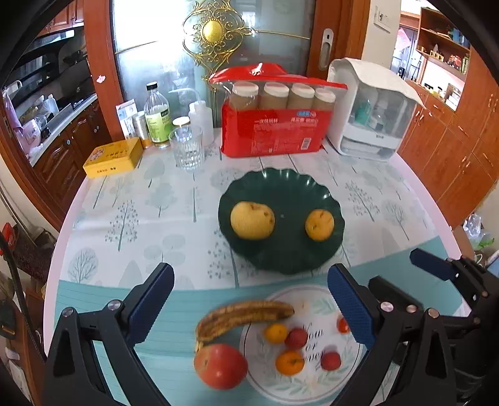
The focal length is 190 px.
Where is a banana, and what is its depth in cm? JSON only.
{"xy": [240, 315], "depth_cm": 23.1}
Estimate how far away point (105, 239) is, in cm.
31.8
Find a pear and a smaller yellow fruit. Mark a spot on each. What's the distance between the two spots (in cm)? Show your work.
Pear: at (252, 220), depth ≈ 29.5 cm
Smaller yellow fruit: at (320, 225), depth ≈ 30.7 cm
Difference across the image ≈ 11.5 cm
Depth difference = 30.7 − 29.5 = 1.2 cm
Total distance = √(difference across the image² + depth difference²) = √(11.5² + 1.2²) = 11.6 cm
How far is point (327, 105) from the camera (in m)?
0.386
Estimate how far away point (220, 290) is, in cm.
28.2
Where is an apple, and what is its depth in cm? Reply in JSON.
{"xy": [220, 366], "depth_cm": 16.5}
